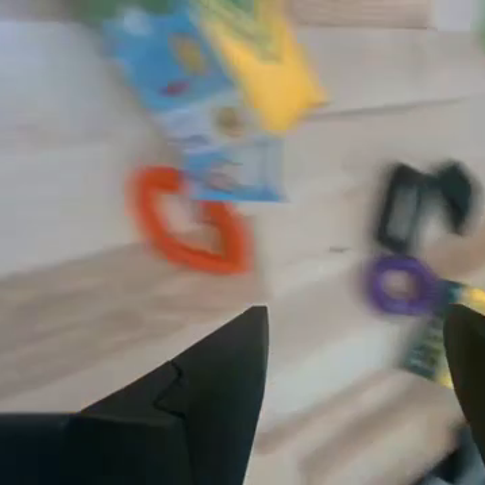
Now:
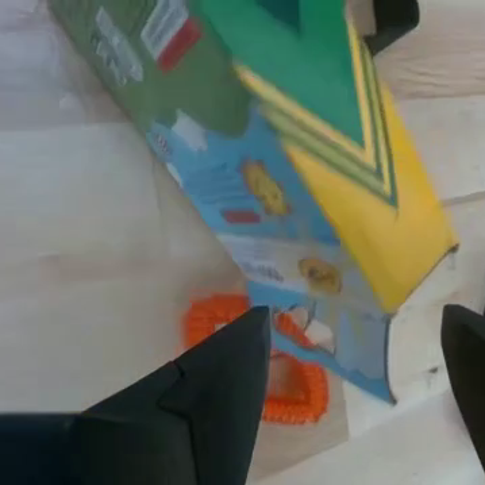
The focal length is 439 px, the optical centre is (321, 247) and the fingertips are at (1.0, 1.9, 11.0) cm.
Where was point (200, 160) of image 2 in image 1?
[140, 42]
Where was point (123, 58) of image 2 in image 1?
out of view
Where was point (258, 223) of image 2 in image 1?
[187, 89]
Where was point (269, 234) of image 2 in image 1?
[195, 97]
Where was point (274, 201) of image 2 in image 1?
[197, 62]
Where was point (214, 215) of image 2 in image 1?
[151, 94]
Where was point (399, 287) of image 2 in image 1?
[282, 119]
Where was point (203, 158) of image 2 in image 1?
[142, 40]
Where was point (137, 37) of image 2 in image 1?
out of view
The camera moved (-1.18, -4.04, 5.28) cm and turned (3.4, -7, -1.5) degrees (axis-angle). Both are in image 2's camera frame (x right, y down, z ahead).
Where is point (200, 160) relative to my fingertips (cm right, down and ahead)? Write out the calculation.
In image 1: (140, 42)
Lens distortion: small
With the camera's turn undone = (140, 42) rotated by (-3.4, 7, 1.5) degrees = (208, 77)
Disparity in y = 77 − 160 = -83 px
Pixels from centre = 77 − 247 = -170 px
Depth = (focal length × move down − pixels from centre × move ahead) / disparity = (439 × (-4.04) − (-170) × 5.28) / (-83) = (-1773.56 − (-897.6)) / (-83) = -875.96 / (-83) = 10.6 cm
Right of the camera = (x − centre x) × depth / focal length = (200 − 321) × 10.6 / 439 = -2.9 cm
Down from the camera = (y − centre y) × depth / focal length = (160 − 247) × 10.6 / 439 = -2.1 cm
From the fingertips = (right, down, depth) − fingertips = (-2.9, -2.1, 10.6) − (1.0, 1.9, 11.0) = (-3.9, -4.0, -0.4) cm
Would closing now pinch that exact spot? no
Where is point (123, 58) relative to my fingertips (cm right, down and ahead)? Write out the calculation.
In image 1: out of view, so can't triangulate
Estimated depth ≈ 10.4 cm
Right of the camera = (x − centre x) × depth / focal length = (123 − 321) × 10.4 / 439 = -4.7 cm
Down from the camera = (y − centre y) × depth / focal length = (58 − 247) × 10.4 / 439 = -4.5 cm
From the fingertips = (right, down, depth) − fingertips = (-4.7, -4.5, 10.4) − (1.0, 1.9, 11.0) = (-5.7, -6.4, -0.6) cm
Would closing now pinch that exact spot? no
